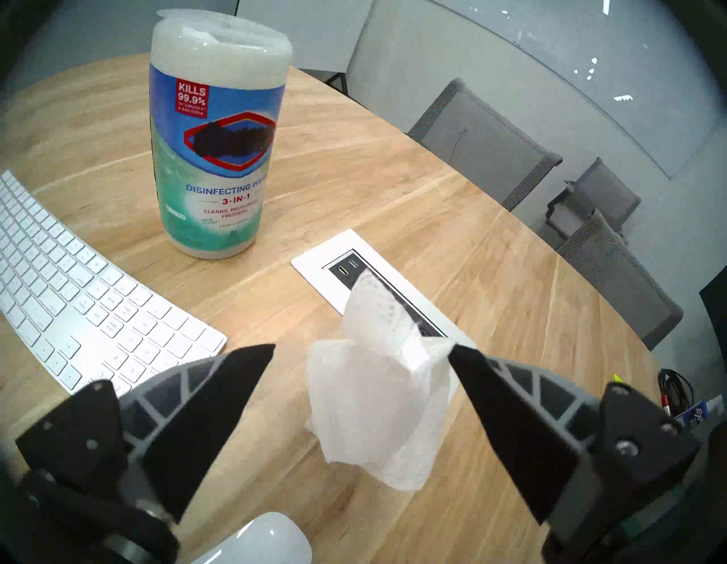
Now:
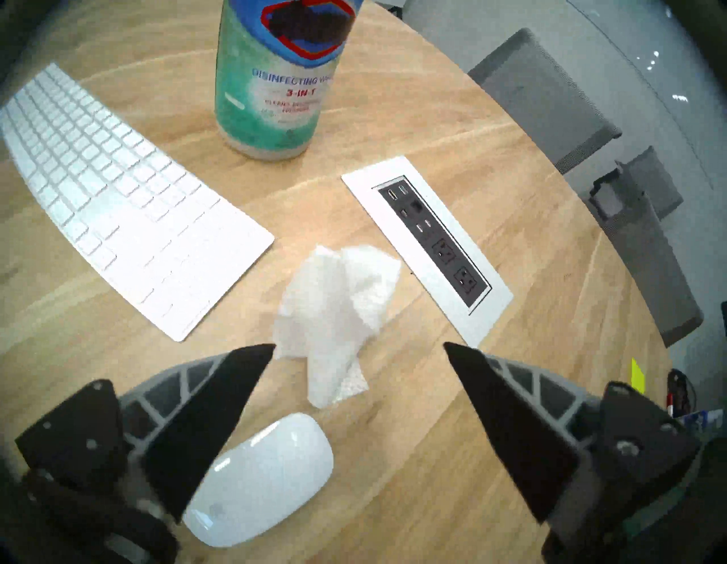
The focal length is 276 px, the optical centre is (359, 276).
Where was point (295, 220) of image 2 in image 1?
[248, 314]
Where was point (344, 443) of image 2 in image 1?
[320, 531]
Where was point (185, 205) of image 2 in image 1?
[139, 317]
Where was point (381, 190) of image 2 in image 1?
[331, 268]
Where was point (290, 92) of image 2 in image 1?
[225, 201]
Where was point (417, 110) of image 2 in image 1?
[361, 181]
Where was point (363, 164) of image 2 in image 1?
[311, 245]
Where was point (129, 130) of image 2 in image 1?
[82, 245]
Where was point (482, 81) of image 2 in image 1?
[421, 138]
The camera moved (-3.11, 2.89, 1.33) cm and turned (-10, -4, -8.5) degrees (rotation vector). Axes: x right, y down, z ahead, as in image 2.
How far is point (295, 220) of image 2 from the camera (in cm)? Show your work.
Match in image 1: (248, 314)
Lens distortion: small
Corrected for the turn = (248, 314) rotated by (10, 4, 8.5) degrees = (269, 250)
Shift in y = 250 - 220 = 30 px
Pixels from centre = 250 - 276 = -26 px
Depth = (focal length × move down - pixels from centre × move ahead) / shift = (276 × 2.89 - (-26) × 1.33) / 30 = (797.64 - (-34.58)) / 30 = 832.22 / 30 = 27.7 cm
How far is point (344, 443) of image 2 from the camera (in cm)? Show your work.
Match in image 1: (320, 531)
Lens distortion: too large to triangulate
Depth ≈ 20.6 cm
